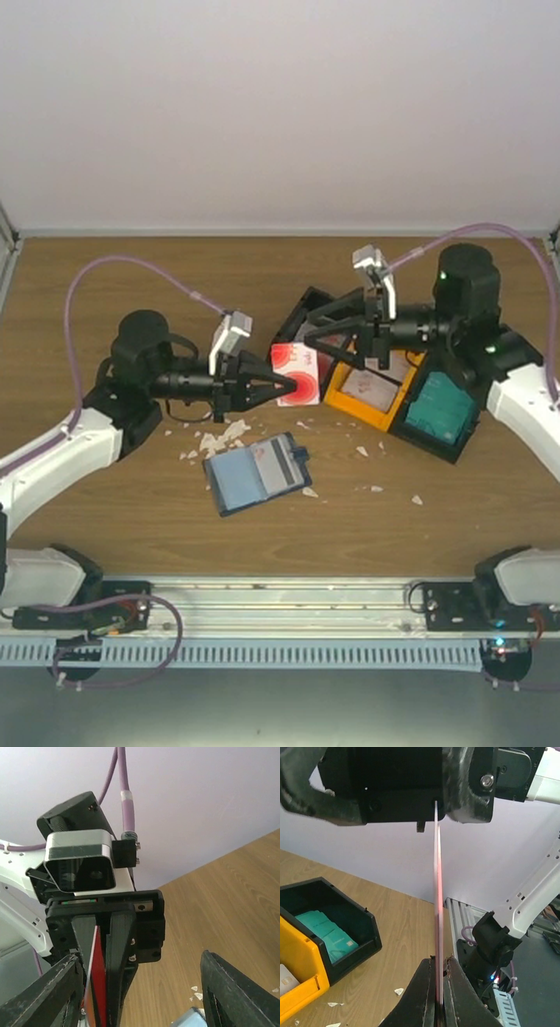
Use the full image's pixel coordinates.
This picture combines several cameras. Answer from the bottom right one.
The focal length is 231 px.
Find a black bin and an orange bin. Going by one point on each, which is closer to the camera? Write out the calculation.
Black bin: at (357, 952), depth ≈ 38.4 cm
Orange bin: at (287, 946), depth ≈ 32.8 cm
Comparison: 32.8 < 38.4
Closer: orange bin
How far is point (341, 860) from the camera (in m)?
0.68
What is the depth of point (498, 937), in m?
0.43
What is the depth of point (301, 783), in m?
0.08
